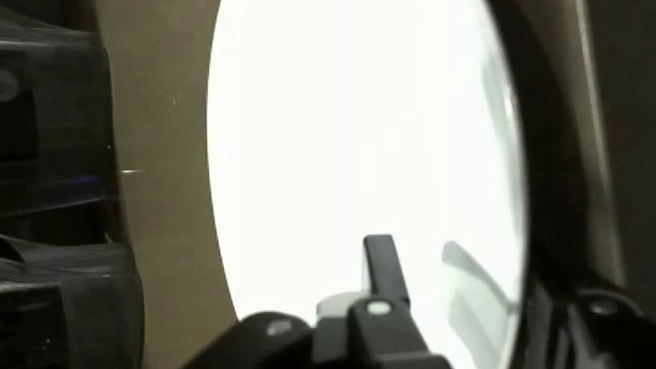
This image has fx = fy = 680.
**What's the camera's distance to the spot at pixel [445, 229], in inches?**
7.1

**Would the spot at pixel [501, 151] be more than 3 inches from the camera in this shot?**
Yep

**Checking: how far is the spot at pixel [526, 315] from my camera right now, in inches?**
6.0

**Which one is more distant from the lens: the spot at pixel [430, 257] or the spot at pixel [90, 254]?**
spot at pixel [90, 254]

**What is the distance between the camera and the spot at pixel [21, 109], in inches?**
22.0

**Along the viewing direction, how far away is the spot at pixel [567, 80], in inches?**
6.1

